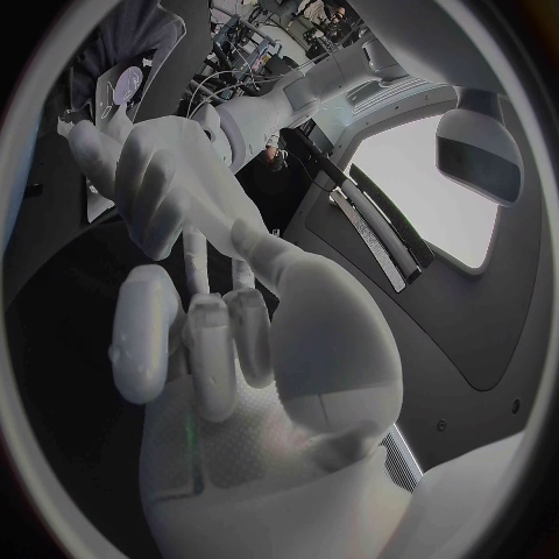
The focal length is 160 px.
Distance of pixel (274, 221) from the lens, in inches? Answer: Approx. 124.5 inches
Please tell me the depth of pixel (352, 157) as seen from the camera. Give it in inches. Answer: Approx. 83.3 inches
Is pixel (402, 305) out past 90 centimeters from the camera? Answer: Yes
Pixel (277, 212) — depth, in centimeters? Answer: Approx. 306.3 centimeters
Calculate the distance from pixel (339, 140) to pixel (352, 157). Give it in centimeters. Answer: Approx. 67.7 centimeters
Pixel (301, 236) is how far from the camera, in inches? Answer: Approx. 103.9 inches
